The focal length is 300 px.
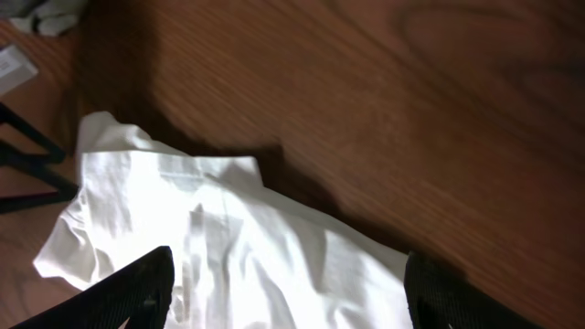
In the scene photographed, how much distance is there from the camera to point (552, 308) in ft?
0.784

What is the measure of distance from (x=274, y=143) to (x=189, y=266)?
0.444 feet

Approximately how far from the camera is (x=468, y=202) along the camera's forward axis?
25.4 centimetres

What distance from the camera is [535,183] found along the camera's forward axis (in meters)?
0.244

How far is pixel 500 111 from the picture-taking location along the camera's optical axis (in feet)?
0.825

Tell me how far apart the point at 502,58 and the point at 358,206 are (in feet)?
0.585

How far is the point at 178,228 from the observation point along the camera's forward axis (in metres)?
0.266

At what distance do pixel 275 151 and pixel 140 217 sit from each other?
5.67 inches

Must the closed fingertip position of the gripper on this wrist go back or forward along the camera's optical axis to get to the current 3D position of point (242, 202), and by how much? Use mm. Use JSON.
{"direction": "forward", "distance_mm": 155}

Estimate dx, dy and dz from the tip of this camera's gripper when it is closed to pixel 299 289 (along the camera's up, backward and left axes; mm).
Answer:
(-67, -143, -8)

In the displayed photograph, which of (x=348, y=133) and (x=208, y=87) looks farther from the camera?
(x=208, y=87)

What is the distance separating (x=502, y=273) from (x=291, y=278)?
0.584 feet

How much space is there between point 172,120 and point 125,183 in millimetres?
81

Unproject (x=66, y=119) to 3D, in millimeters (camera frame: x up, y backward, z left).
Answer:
(52, -345, 263)

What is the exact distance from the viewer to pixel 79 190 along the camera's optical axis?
0.272 meters

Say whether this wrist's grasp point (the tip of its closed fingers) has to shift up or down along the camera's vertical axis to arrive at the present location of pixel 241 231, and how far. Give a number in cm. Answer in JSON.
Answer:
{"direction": "down", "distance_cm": 2.4}

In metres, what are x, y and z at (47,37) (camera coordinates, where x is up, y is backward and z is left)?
(0.152, -0.355, 0.293)

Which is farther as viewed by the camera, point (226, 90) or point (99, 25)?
point (99, 25)

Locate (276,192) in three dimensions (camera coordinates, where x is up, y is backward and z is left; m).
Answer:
(-0.027, -0.278, 0.012)

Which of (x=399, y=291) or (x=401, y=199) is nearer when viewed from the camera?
(x=399, y=291)

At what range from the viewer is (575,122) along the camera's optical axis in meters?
0.240

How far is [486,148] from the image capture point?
0.829ft

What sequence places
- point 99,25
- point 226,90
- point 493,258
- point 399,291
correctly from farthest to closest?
point 99,25 → point 226,90 → point 493,258 → point 399,291

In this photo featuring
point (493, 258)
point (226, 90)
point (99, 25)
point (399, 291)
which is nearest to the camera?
point (399, 291)

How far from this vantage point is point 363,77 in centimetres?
27.7

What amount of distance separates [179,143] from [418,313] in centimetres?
28.2

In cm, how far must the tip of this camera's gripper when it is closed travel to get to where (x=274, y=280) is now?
16.5
